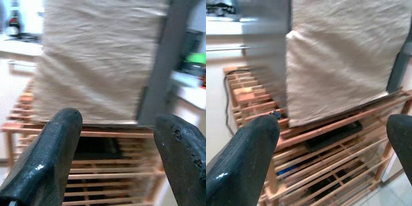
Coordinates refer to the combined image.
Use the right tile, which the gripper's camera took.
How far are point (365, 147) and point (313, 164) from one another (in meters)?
0.274

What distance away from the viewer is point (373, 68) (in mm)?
423

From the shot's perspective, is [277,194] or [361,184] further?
[361,184]

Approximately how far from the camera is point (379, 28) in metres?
0.360

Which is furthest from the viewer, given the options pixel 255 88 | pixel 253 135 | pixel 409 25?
pixel 255 88

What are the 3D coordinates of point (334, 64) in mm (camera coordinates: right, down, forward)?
(51, -77, 350)

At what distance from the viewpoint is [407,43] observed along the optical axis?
0.450 meters

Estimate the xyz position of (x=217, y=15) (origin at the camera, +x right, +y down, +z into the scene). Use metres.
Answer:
(-0.346, -0.331, 0.680)

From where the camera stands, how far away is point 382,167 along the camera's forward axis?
0.857 metres

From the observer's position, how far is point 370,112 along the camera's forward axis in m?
0.495

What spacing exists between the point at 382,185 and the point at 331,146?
0.621m

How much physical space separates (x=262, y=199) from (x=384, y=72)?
48.4cm

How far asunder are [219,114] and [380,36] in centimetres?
75.4

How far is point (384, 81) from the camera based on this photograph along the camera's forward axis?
1.595 feet

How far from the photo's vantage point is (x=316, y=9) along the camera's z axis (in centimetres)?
27.7

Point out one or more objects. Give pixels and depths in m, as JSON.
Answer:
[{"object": "beige cloth", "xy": [344, 60], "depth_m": 0.358}]

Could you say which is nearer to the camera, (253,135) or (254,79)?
(253,135)

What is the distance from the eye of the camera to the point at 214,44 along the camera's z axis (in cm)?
67.9
